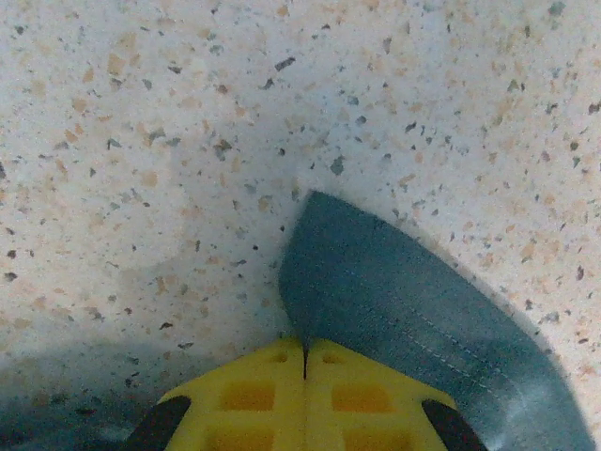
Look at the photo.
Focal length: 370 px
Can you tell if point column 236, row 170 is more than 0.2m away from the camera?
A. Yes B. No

B.

